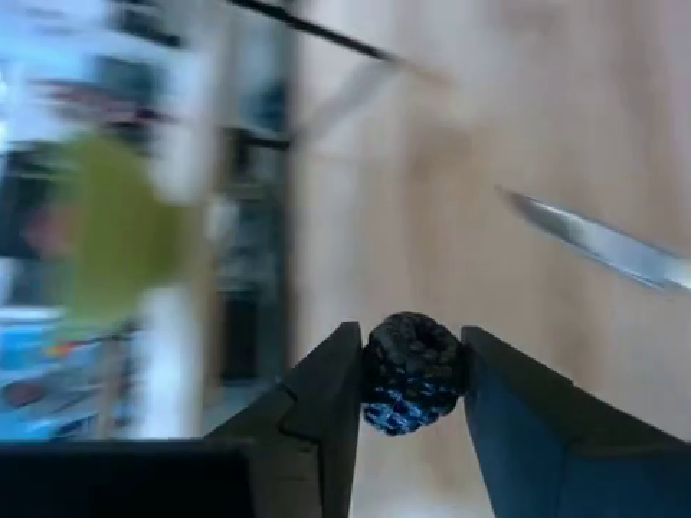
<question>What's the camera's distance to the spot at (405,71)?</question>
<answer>15.1in</answer>
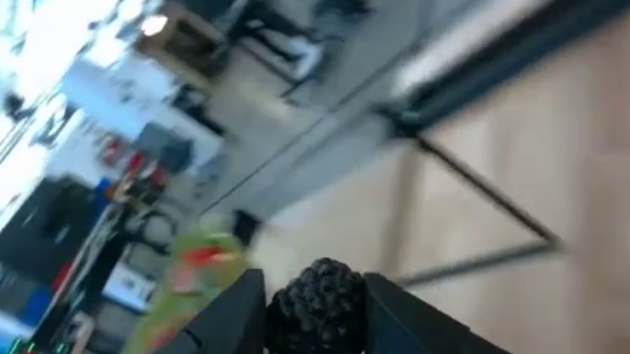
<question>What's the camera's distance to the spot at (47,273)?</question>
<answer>106.5in</answer>
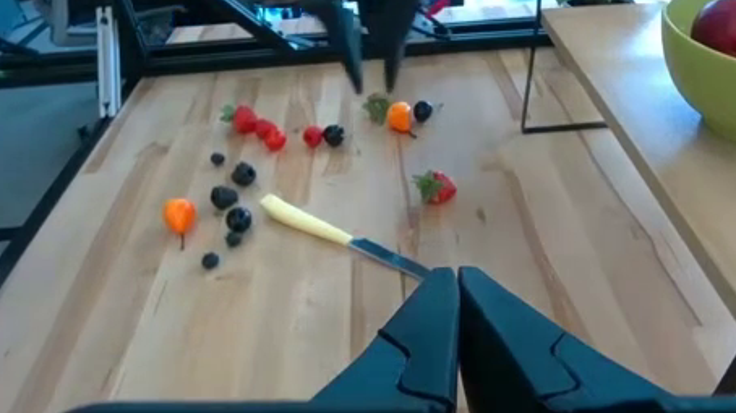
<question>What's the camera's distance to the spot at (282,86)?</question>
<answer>29.4in</answer>
